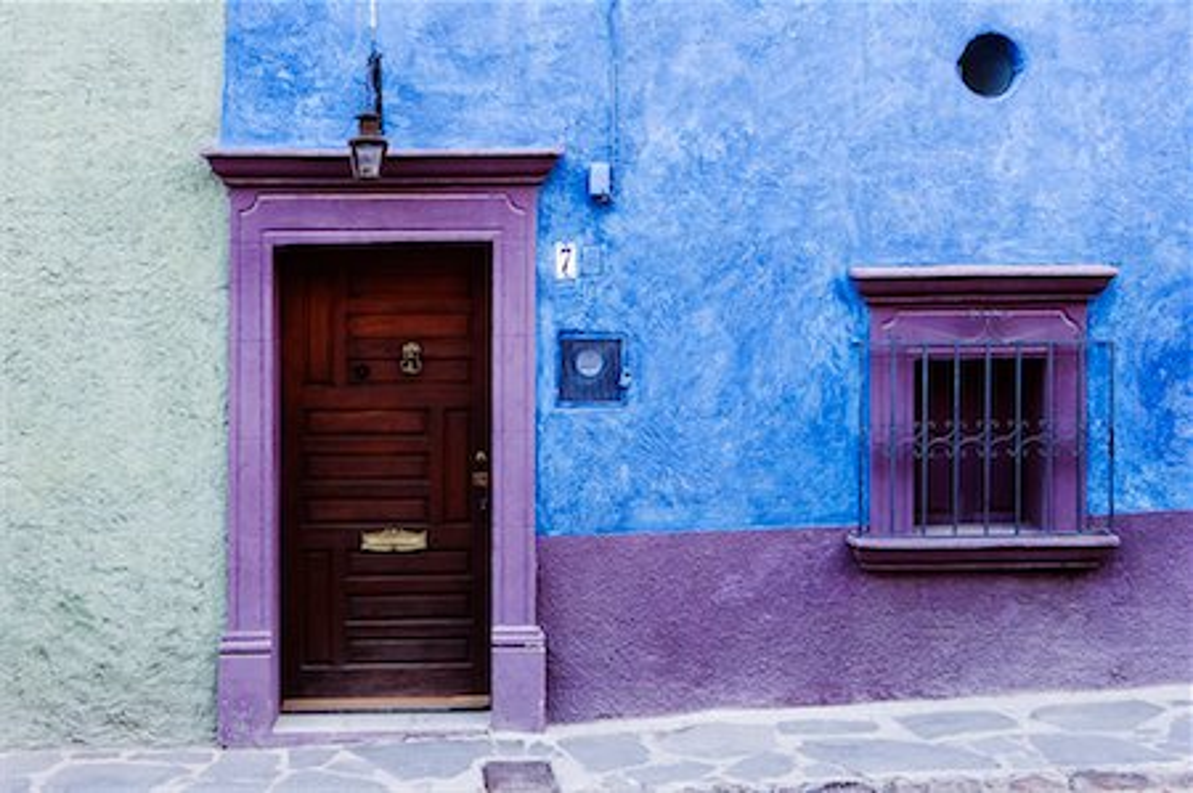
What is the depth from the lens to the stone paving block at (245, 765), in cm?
627.0
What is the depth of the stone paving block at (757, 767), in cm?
607.4
